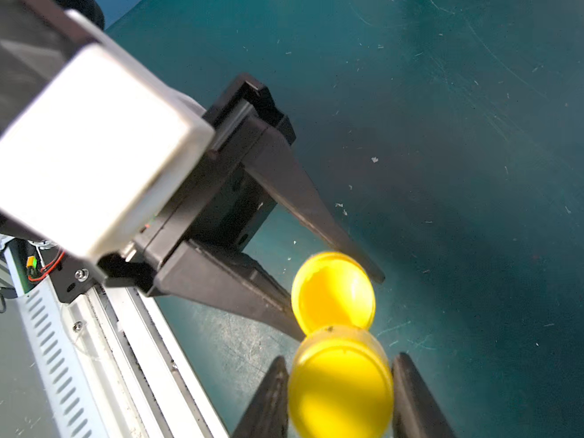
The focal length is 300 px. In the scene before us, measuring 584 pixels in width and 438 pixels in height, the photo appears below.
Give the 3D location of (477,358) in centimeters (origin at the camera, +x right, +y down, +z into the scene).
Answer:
(15.3, 10.6, 22.9)

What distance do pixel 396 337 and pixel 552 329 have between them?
0.126m

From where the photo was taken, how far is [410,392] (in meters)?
0.075

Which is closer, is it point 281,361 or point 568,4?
point 281,361

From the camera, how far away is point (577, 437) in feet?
0.638

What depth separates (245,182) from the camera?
0.147 m

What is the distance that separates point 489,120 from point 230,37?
0.362 m

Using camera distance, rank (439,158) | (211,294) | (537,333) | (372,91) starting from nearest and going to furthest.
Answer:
(211,294) → (537,333) → (439,158) → (372,91)

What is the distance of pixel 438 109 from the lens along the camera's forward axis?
30.4 cm

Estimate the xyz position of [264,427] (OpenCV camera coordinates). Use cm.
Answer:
(-0.6, 4.4, 7.1)

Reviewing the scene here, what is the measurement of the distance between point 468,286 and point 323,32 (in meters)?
0.341

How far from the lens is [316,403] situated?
0.087 metres

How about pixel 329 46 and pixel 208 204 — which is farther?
pixel 329 46

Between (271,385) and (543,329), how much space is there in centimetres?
25.4

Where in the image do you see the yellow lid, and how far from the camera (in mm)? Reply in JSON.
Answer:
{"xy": [339, 402], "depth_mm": 86}

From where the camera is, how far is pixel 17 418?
1.142 ft

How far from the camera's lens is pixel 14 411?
1.155ft

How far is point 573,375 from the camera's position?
0.205 m
